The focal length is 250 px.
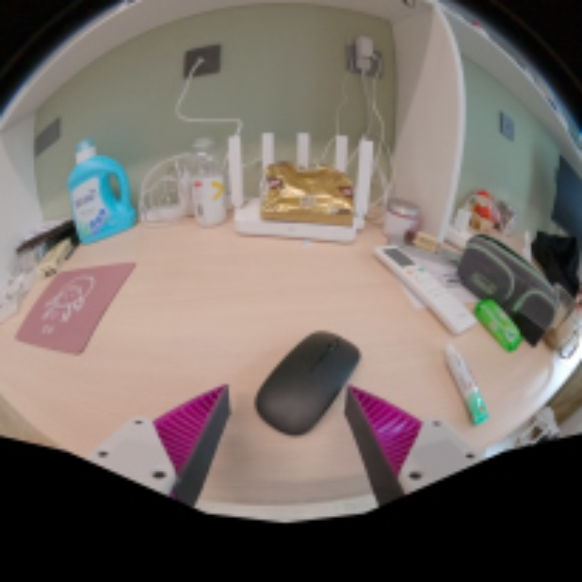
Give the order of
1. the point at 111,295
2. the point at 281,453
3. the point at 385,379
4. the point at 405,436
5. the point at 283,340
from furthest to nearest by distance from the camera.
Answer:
the point at 111,295 > the point at 283,340 > the point at 385,379 > the point at 281,453 > the point at 405,436

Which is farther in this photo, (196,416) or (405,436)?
(196,416)

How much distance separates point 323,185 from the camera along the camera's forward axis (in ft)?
1.257

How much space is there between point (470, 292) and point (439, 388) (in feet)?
0.689

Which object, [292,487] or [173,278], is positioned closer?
[292,487]

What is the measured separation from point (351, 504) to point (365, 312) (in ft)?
0.713

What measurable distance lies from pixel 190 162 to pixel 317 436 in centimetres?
60.8

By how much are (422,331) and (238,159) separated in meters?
0.415

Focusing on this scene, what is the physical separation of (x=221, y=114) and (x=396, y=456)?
0.635 metres

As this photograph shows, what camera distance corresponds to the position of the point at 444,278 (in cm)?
34.1

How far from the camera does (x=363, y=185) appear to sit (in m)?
0.398

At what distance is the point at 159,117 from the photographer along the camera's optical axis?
42.0 centimetres

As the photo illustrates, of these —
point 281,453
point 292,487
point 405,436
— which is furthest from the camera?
point 281,453

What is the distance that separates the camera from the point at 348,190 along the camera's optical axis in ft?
1.216

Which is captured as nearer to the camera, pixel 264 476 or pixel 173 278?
pixel 264 476

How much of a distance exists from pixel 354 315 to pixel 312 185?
233mm

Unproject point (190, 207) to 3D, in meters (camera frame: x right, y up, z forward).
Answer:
(-0.228, 0.192, 0.511)

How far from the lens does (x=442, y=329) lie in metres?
0.267

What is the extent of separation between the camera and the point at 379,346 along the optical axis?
25.1cm

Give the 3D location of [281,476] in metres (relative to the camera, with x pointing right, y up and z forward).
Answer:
(-0.007, -0.139, 0.147)

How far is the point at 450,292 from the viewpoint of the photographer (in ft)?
1.058

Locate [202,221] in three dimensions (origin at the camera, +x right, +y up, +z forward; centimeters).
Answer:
(-18.1, 14.3, 47.0)

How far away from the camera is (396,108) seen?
43.1 cm
